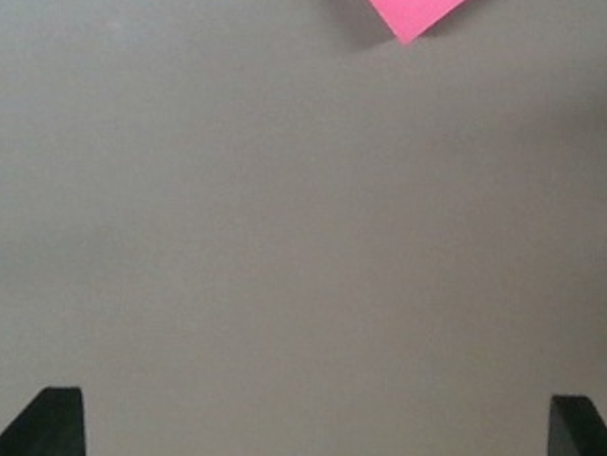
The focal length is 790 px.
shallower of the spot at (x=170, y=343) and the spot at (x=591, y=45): the spot at (x=591, y=45)
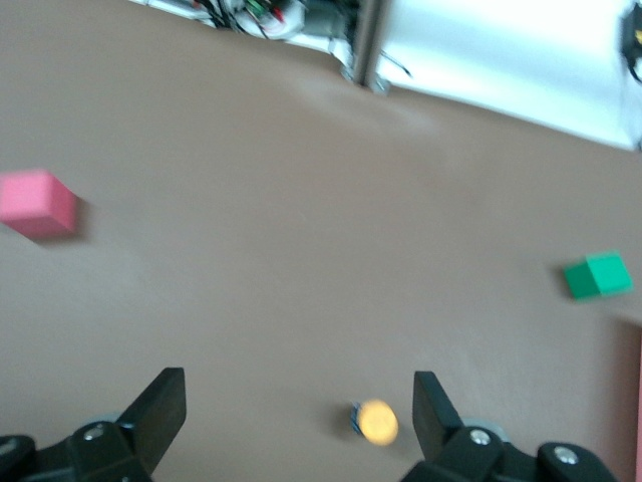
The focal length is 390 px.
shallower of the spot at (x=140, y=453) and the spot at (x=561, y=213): the spot at (x=140, y=453)
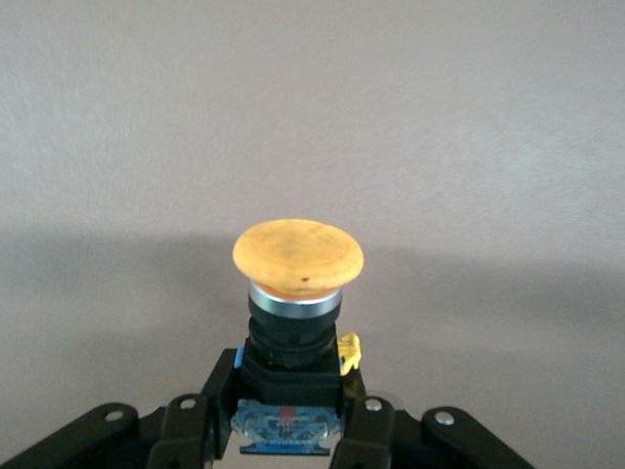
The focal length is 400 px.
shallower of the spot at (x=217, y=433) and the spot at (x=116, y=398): the spot at (x=217, y=433)
